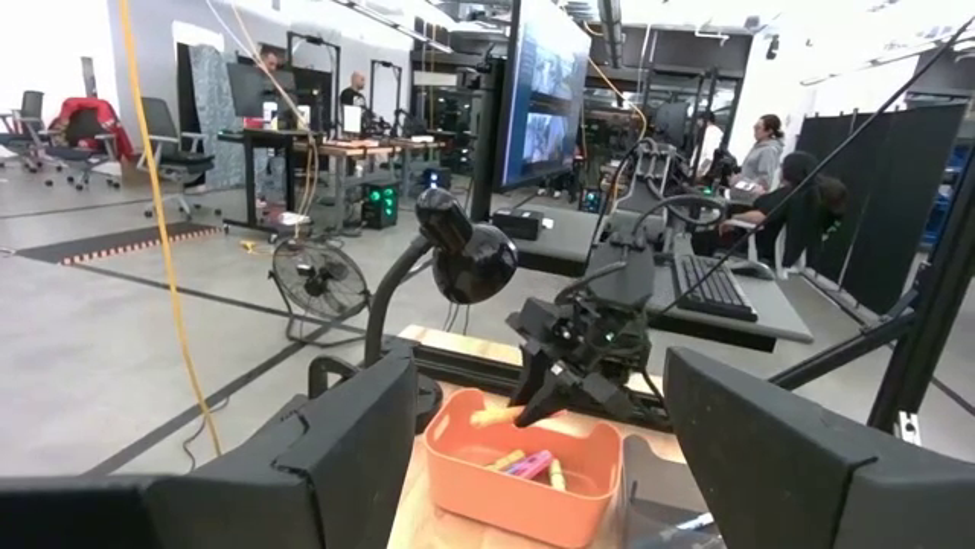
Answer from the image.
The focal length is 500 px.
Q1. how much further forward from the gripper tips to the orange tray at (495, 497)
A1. 292 millimetres

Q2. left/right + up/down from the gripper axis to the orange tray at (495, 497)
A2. 7 millimetres to the left, 318 millimetres down

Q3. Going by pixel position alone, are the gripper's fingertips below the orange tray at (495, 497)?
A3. no

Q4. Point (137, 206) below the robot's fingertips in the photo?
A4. no

